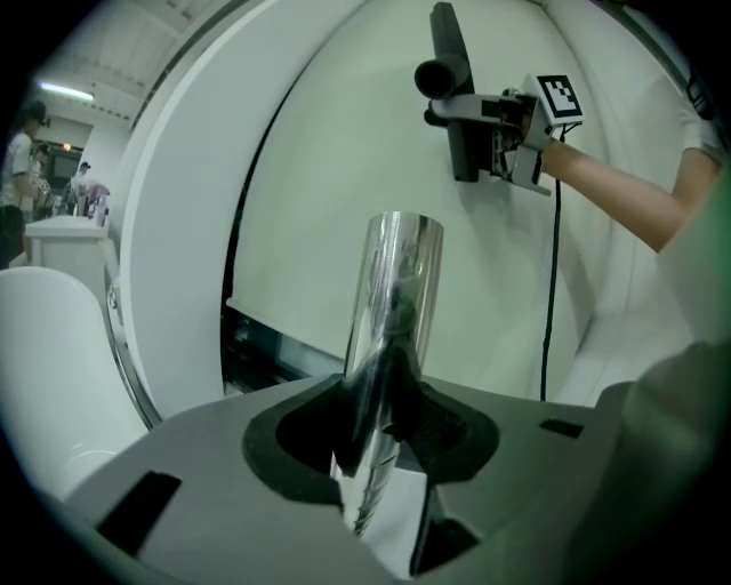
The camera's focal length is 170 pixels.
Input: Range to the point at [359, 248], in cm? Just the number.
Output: 22.7
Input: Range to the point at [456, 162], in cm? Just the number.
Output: 18.7
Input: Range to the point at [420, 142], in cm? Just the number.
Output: 19.7
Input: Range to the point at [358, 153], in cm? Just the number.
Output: 22.1
